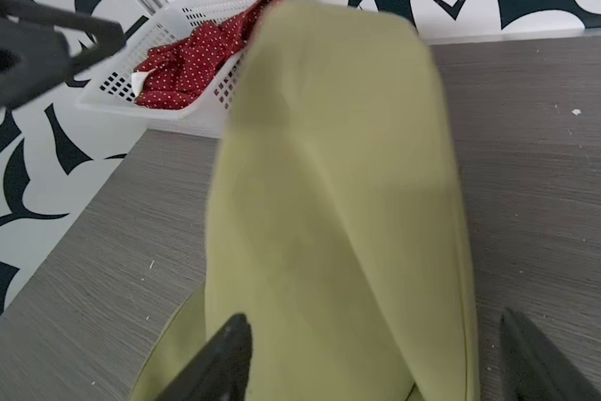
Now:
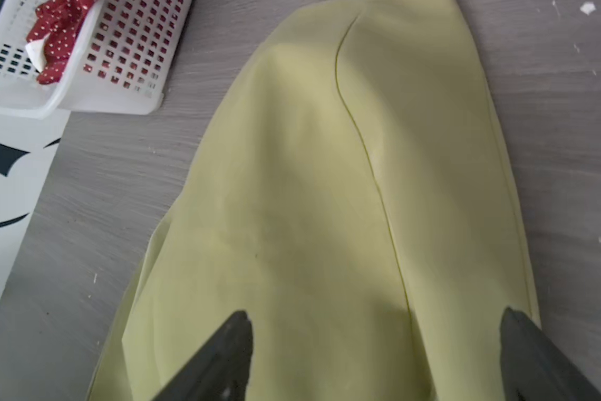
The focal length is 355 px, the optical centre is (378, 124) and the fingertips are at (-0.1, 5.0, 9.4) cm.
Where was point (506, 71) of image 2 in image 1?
[526, 140]
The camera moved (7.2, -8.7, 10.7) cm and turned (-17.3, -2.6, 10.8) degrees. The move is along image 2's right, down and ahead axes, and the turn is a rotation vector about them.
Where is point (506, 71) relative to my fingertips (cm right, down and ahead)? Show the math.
Match in image 1: (526, 140)
Lens distortion: small
Without the rotation = (526, 140) rotated by (17.3, 2.6, -10.8) degrees = (542, -2)
Parallax in y = -2 − 71 = -73 px
Pixels from centre = -2 − 124 = -126 px
Depth = (focal length × move down − pixels from centre × move ahead) / parallax = (355 × (-8.7) − (-126) × 10.7) / (-73) = (-3088.5 − (-1348.2)) / (-73) = -1740.3 / (-73) = 23.8 cm
Right of the camera ≈ 8.6 cm
Down from the camera ≈ -3.3 cm
From the fingertips = (right, down, depth) − fingertips = (8.6, -3.3, 23.8) − (-0.1, 5.0, 9.4) = (8.7, -8.3, 14.4) cm
Between the fingers? no
